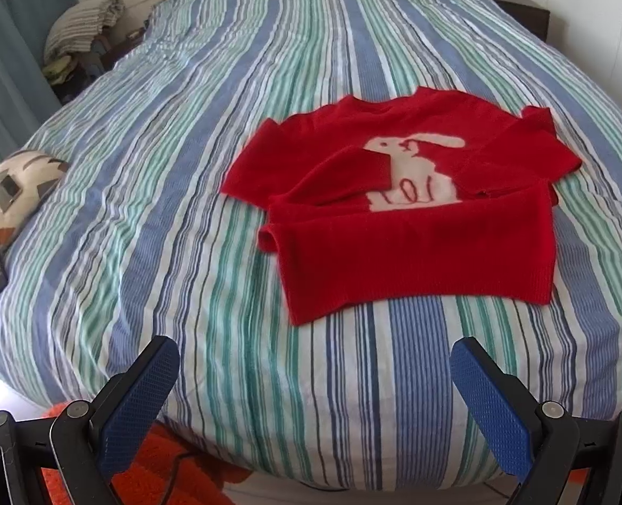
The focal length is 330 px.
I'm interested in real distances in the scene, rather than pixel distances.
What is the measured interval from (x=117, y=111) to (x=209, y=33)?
1.957ft

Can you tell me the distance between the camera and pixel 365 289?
31.0 cm

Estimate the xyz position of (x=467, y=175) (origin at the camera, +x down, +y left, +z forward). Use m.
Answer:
(-0.097, -0.197, 0.371)

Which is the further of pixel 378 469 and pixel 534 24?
pixel 534 24

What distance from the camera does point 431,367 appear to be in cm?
26.1

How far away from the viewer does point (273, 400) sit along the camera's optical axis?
0.927 feet

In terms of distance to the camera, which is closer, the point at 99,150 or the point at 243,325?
the point at 243,325

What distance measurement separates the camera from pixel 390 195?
1.237 ft

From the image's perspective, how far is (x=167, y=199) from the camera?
1.472ft

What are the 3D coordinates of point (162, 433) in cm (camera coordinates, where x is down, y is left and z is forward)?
(19.3, 15.8, 28.4)

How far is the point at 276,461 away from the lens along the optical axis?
0.28 m

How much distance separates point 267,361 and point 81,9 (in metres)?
2.38

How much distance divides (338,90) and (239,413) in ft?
1.76

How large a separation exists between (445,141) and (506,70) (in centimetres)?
33.2

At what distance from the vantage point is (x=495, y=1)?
1.06m

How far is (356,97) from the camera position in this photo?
1.729 feet

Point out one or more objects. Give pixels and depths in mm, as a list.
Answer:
- red sweater (415, 207): 356 mm
- striped bed (189, 191): 453 mm

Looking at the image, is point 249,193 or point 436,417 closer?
point 436,417
